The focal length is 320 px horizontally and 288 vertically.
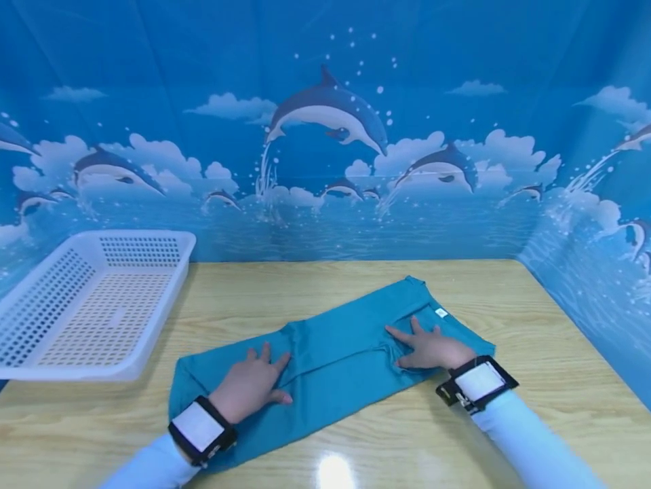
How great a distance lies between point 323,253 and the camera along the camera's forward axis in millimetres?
746

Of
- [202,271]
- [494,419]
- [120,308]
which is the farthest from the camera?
[202,271]

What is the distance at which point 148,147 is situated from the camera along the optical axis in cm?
52.6

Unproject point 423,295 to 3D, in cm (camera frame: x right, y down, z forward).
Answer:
(20.3, 11.7, 67.9)

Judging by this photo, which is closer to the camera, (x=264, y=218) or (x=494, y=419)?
(x=494, y=419)

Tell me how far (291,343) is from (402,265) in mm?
340

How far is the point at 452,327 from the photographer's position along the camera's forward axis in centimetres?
61.8

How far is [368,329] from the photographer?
0.598 m

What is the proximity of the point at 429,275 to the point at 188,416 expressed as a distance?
1.837 ft

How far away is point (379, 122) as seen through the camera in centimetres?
50.1

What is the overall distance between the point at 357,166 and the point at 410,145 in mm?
93

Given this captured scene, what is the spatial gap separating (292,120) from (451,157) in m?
0.283

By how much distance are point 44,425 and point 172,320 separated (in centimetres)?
23.2

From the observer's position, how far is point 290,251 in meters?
0.733

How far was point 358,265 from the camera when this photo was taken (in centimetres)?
75.7

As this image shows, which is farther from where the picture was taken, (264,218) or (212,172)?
(264,218)

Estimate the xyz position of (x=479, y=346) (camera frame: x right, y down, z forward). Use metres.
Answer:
(0.268, 0.198, 0.574)

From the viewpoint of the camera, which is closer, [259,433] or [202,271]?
[259,433]

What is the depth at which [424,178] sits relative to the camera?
59.4 cm

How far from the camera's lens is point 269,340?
571 millimetres

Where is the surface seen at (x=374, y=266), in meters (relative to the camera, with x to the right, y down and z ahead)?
(0.114, 0.058, 0.753)

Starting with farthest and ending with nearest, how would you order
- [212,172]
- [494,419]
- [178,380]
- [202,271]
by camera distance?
[202,271] > [212,172] > [178,380] > [494,419]

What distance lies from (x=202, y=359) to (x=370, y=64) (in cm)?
56.1
